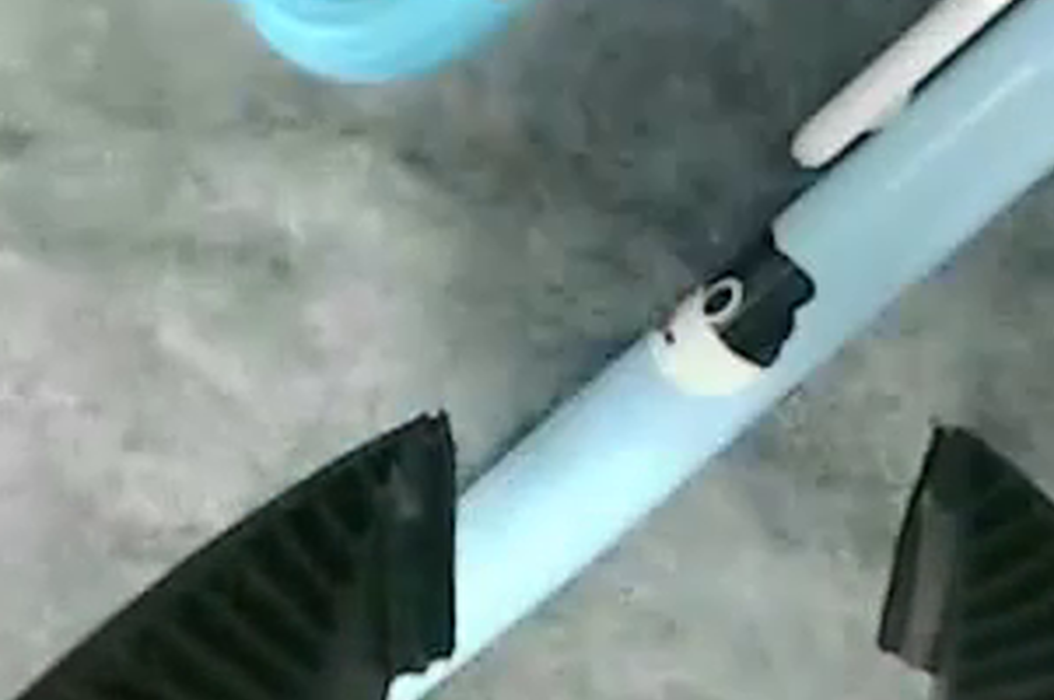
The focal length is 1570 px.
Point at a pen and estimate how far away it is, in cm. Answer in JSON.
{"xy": [985, 127], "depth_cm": 11.5}
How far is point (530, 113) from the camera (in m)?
0.123
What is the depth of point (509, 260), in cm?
12.9
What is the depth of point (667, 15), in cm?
12.0
